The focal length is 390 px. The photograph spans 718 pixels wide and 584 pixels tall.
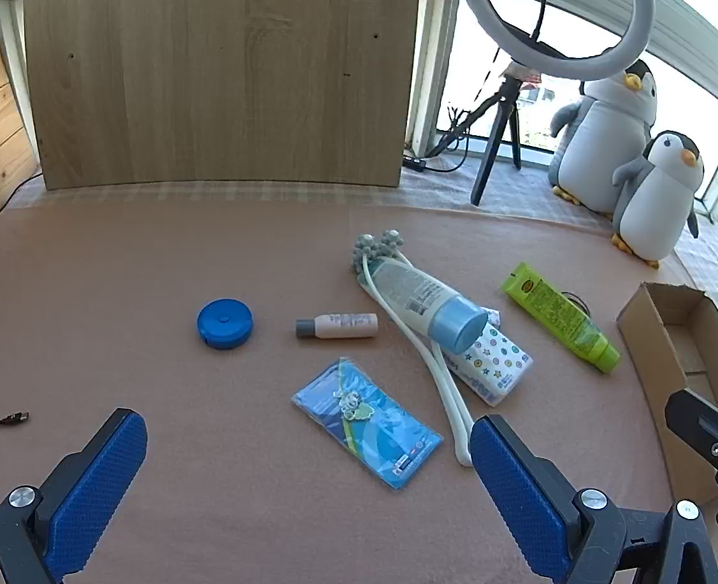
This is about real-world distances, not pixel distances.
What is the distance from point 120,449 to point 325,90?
0.473 metres

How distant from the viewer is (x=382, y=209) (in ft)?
1.624

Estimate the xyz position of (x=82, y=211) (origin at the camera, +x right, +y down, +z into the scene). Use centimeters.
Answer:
(-37.7, -11.4, 43.5)

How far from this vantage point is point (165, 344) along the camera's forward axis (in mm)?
318

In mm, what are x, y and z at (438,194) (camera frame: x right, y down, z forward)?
(115, -138, 541)

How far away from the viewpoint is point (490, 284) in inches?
16.69

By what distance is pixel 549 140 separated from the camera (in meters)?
0.654

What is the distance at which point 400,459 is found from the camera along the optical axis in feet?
0.894

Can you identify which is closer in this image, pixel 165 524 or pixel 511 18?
pixel 165 524

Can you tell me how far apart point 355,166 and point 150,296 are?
31.6cm

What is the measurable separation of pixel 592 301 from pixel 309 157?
411mm

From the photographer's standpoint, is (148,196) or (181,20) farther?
(148,196)

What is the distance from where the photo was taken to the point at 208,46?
0.395 m

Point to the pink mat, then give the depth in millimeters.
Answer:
(192, 532), 215 millimeters

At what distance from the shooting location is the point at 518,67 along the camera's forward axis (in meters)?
0.447

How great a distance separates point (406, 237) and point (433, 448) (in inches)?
10.08

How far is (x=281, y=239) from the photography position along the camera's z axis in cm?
43.4

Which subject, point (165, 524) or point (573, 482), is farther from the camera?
point (573, 482)
